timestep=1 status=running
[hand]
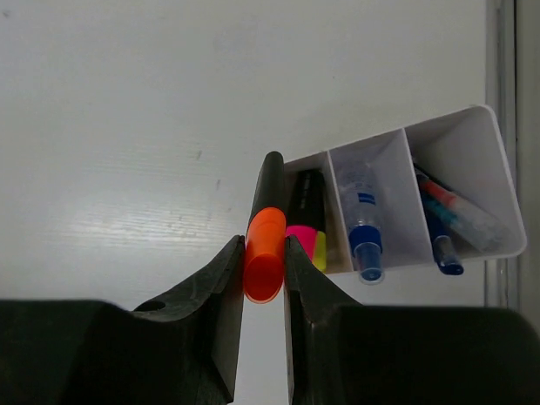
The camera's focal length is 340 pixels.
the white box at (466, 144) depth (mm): 234
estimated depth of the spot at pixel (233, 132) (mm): 354
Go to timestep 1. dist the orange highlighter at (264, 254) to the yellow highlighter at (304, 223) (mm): 151
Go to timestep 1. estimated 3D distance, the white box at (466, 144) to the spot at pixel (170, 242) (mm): 278
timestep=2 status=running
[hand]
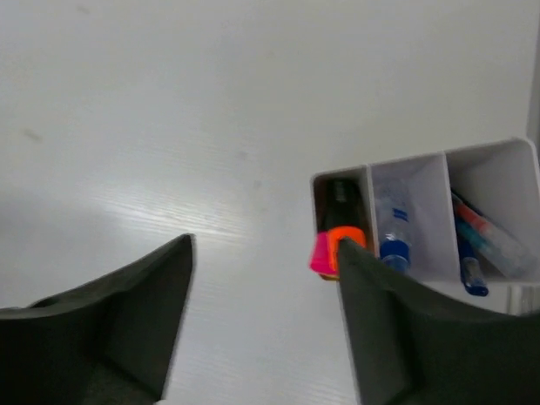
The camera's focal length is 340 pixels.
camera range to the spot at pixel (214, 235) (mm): 373
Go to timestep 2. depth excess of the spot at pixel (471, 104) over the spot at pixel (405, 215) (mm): 66
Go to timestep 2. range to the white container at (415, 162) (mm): 264
